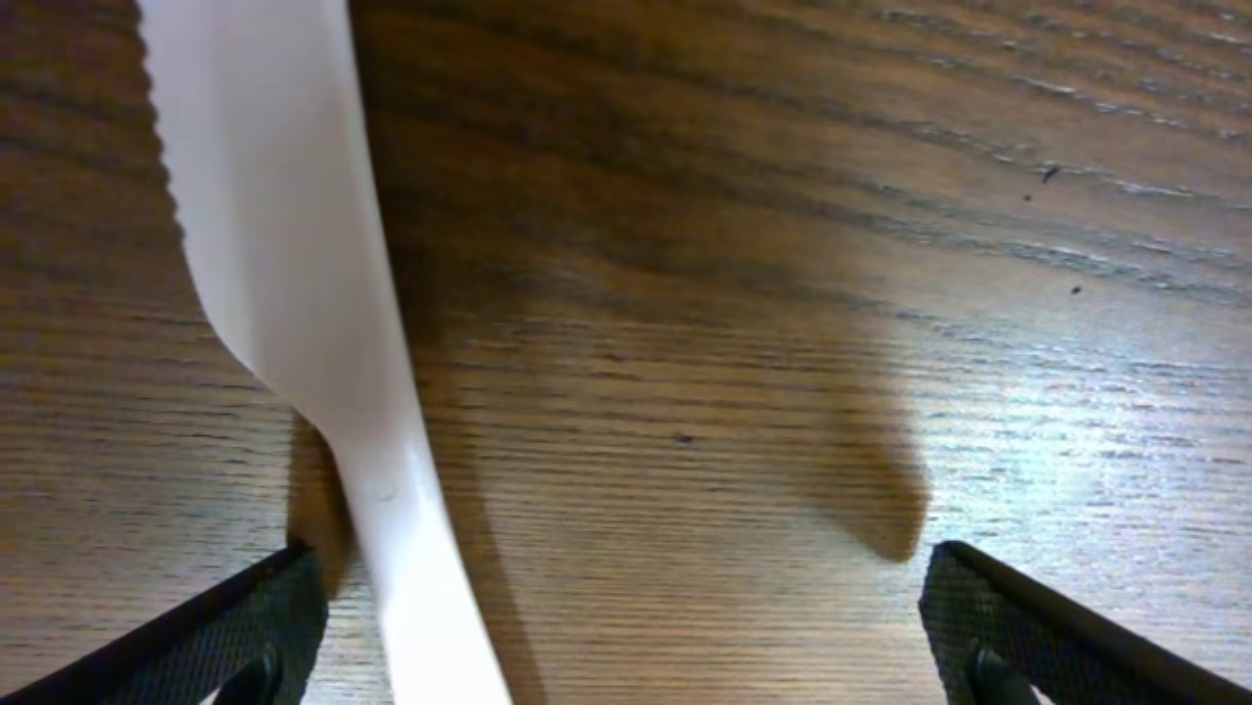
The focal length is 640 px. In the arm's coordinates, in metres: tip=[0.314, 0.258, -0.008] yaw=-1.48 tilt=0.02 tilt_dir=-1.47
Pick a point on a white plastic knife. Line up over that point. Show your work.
White plastic knife: at (249, 65)
Spot straight below the gripper: (621, 564)
Gap right in the image ≈ -0.038 m
Gap up in the image ≈ 0.071 m
Image right, in the arm's axes = (cos(yaw), sin(yaw)) = (cos(-1.48), sin(-1.48)) = (0.091, -0.996)
Image up, in the arm's axes = (-sin(yaw), cos(yaw)) = (0.996, 0.091)
Move = gap right × image right + gap up × image up = -0.038 × (0.091, -0.996) + 0.071 × (0.996, 0.091) = (0.067, 0.044) m
Target = tip + move = (0.314, 0.258) + (0.067, 0.044) = (0.381, 0.302) m
Distance to move = √(0.067² + 0.044²) = 0.080 m
Lined up to begin with (within 0.02 m)? 0.080 ≥ 0.02, so no
